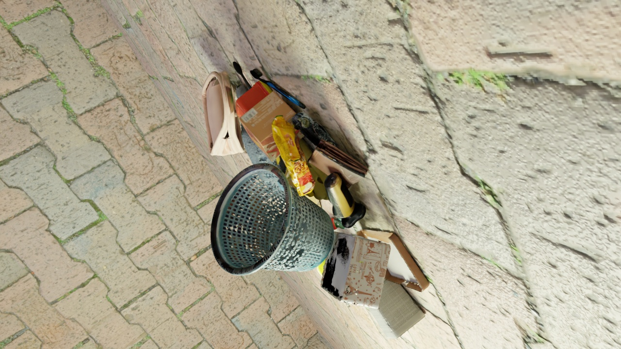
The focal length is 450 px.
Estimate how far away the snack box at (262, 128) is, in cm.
91.4
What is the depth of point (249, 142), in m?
1.093
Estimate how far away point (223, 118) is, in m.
1.058
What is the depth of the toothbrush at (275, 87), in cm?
89.9
